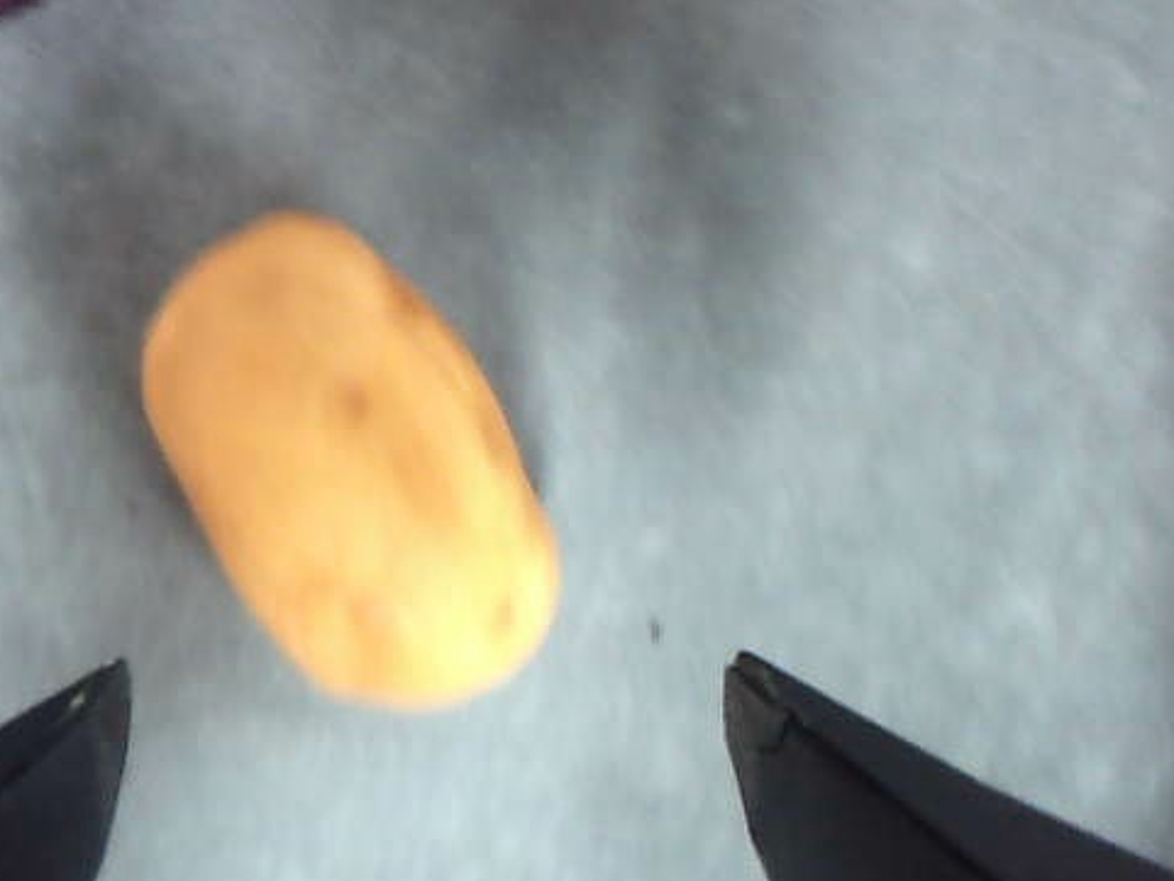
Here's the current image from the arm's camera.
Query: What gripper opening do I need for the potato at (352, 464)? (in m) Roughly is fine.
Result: Looks like 0.06 metres.
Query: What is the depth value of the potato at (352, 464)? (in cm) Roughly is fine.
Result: About 18 centimetres from the camera.
